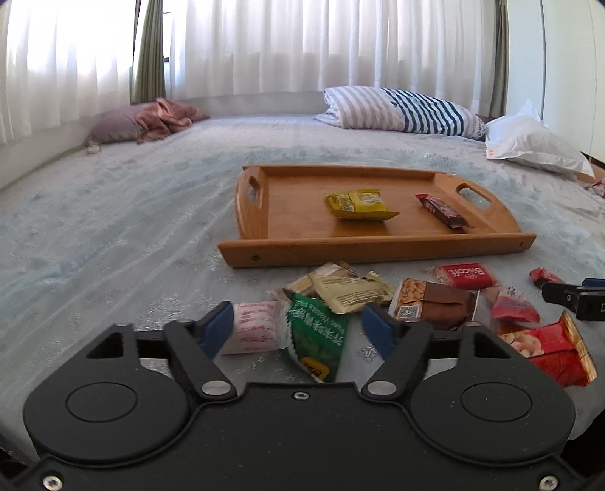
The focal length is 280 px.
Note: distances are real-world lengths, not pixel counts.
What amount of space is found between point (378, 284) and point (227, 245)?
128mm

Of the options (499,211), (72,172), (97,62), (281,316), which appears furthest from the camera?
(97,62)

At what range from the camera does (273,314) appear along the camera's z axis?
171mm

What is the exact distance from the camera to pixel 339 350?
0.509ft

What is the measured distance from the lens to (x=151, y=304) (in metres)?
0.19

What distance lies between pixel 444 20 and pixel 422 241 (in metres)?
1.90

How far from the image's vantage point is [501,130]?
1076mm

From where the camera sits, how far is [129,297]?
0.19 metres

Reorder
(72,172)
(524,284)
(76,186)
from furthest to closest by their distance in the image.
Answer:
(72,172) > (76,186) > (524,284)

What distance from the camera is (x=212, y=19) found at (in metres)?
1.26

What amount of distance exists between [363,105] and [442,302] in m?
1.17

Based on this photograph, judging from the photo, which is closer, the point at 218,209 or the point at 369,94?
the point at 218,209

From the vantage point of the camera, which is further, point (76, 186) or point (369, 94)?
point (369, 94)

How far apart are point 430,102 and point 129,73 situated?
1.68 m

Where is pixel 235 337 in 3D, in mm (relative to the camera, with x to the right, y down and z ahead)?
(-39, 58, 154)

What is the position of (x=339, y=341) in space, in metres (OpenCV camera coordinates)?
(0.022, 0.061, 0.159)

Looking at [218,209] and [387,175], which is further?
[387,175]

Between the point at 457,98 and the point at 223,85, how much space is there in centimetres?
150.8

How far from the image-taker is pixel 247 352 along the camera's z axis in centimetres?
15.6

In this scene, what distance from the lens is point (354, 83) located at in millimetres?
1488

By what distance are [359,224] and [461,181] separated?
0.24m

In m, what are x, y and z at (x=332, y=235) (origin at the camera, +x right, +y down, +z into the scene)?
(0.032, -0.003, 0.292)

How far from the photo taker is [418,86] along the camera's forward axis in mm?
1485
